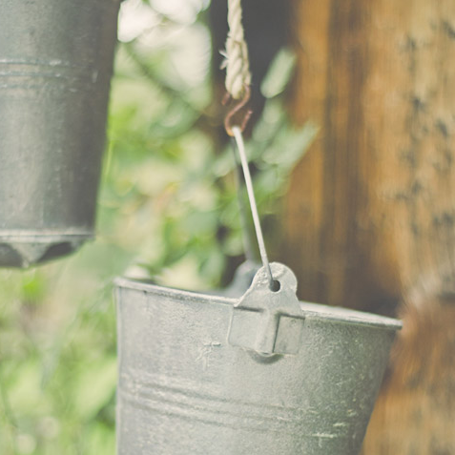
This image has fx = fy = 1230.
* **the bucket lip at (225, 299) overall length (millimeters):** 130
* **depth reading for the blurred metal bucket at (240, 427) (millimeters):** 553
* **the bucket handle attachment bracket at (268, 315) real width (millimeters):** 31
